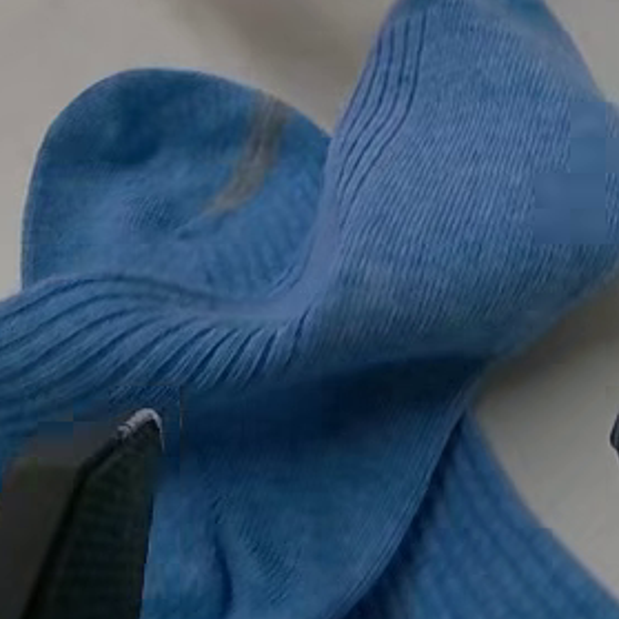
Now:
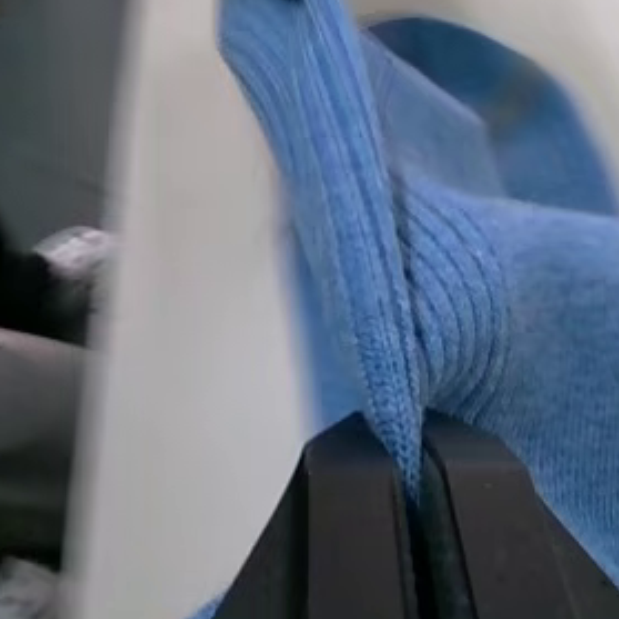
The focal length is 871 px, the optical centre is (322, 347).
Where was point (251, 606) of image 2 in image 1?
on the gripper
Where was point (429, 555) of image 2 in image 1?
on the gripper
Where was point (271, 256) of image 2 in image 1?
out of view
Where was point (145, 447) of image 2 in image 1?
out of view
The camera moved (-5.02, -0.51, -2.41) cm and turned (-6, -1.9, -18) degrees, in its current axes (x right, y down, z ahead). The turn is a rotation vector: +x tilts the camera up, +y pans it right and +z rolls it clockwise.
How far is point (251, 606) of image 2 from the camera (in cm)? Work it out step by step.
In image 1: it moves with the camera, so can't triangulate
Depth by eye ≈ 6.7 cm
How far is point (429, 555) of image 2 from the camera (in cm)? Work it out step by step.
In image 1: it moves with the camera, so can't triangulate
Depth by eye ≈ 7.2 cm
